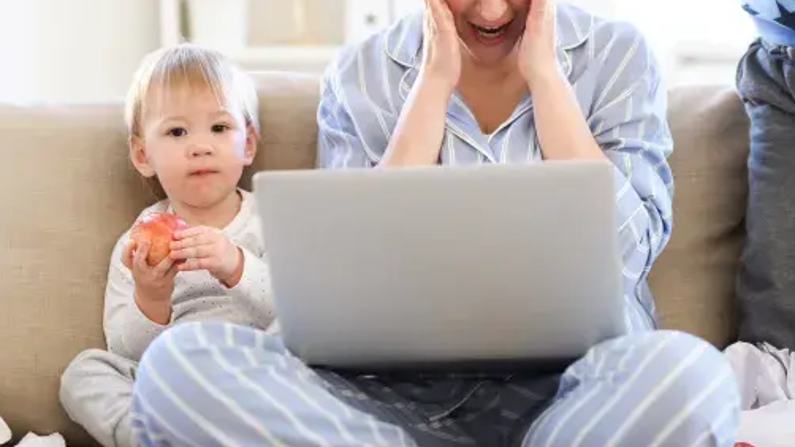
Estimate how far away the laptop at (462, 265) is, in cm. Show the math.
Opposite edges: (270, 275), (622, 265)
True size: about 29.5 cm
Size in pixels = sqrt((622 - 270)^2 + (275 - 265)^2) = 352 px
Focal length: about 1610 px
Distance from the camera = focal length * true size / size in pixels = 1610 * 29.5 / 352 = 134.9 cm
